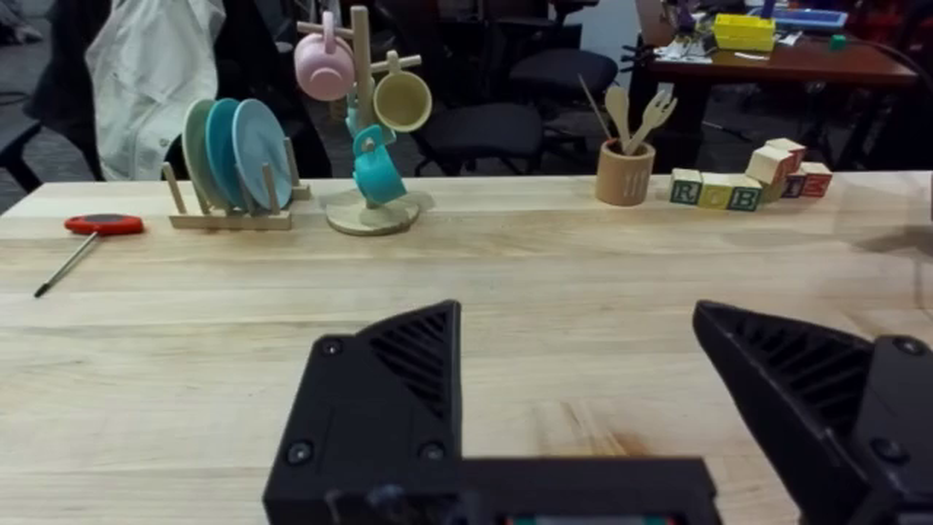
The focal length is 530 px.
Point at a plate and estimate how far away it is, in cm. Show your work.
Pixel: (219, 129)
Edge pixels: (220, 99), (227, 200)
Apparent size = sqrt((227 - 220)^2 + (200 - 99)^2) = 101 px
Physical size ≈ 9.8 cm
Depth = focal length * physical size / apparent size = 530 * 9.8 / 101 = 51.4 cm
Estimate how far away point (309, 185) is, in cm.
63.1
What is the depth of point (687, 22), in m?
1.721
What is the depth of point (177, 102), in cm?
118.1
